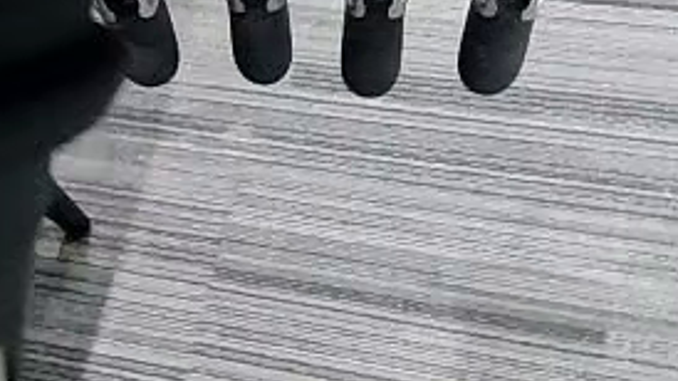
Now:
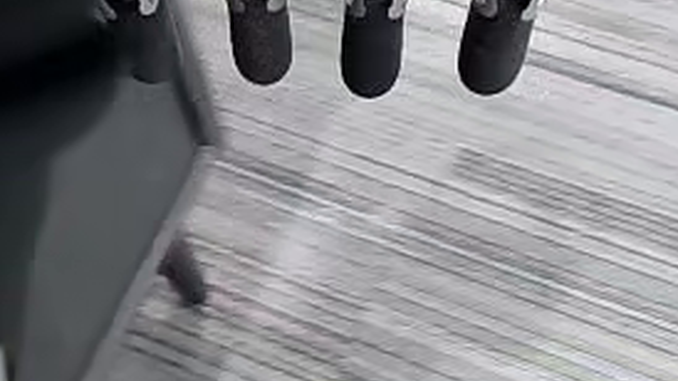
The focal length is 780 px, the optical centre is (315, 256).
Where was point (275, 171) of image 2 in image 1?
[137, 113]
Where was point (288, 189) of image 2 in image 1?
[149, 126]
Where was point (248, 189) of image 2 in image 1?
[115, 133]
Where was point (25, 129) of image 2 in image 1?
on the gripper
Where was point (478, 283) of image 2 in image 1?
[325, 171]
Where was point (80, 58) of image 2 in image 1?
on the gripper
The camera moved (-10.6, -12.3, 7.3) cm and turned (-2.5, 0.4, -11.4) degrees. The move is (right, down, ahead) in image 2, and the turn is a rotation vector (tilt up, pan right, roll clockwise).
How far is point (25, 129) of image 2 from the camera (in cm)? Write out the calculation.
In image 1: it moves with the camera, so can't triangulate
Depth ≈ 7.0 cm
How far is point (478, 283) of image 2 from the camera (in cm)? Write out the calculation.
In image 1: (325, 171)
Lens distortion: small
Without the rotation = (325, 171) rotated by (2.5, -0.4, 11.4) degrees = (340, 140)
Disparity in y = 140 − 283 = -143 px
Pixels from centre = 140 − 256 = -116 px
Depth = (focal length × move down − pixels from centre × move ahead) / disparity = (780 × (-12.3) − (-116) × 7.3) / (-143) = (-9594 − (-846.8)) / (-143) = -8747.2 / (-143) = 61.2 cm
